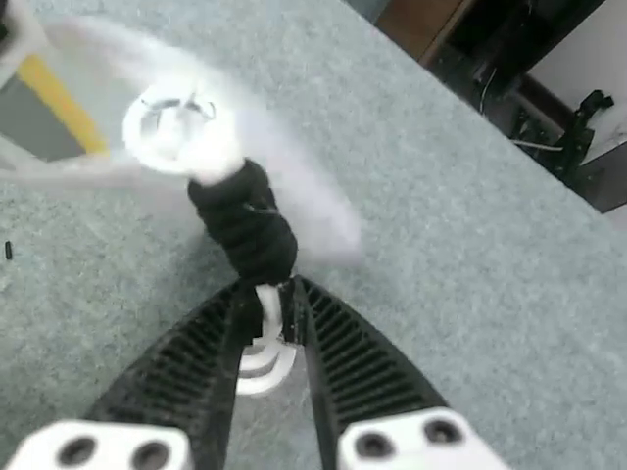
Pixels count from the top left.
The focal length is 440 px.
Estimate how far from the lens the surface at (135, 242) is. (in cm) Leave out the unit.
31.1
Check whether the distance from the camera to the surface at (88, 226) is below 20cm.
no
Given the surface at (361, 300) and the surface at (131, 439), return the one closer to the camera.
surface at (131, 439)
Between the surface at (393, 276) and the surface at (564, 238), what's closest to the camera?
surface at (393, 276)
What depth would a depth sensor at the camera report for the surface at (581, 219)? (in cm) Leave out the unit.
45.2
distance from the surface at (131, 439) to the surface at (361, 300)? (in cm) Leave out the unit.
28.3
